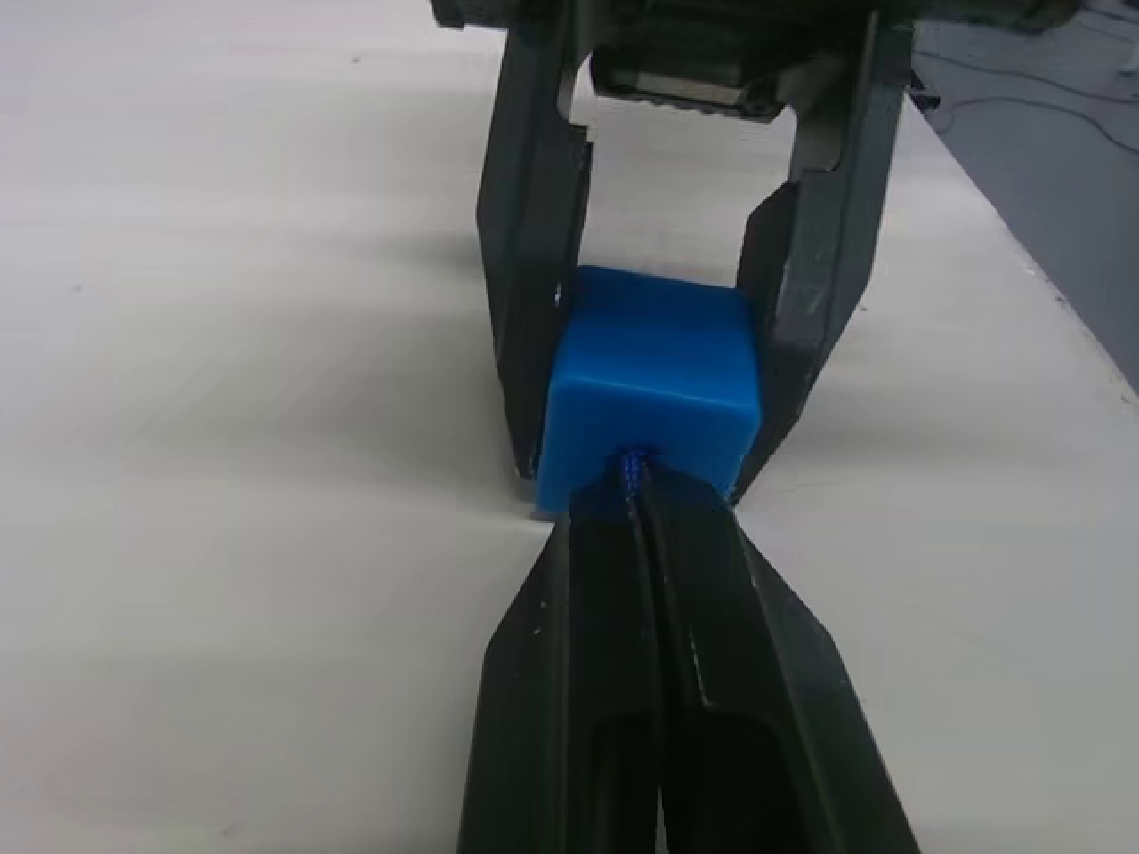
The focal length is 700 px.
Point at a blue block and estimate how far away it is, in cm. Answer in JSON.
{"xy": [650, 385], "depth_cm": 9.2}
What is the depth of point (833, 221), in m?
0.09
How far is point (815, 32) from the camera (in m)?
0.10
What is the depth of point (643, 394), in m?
0.09
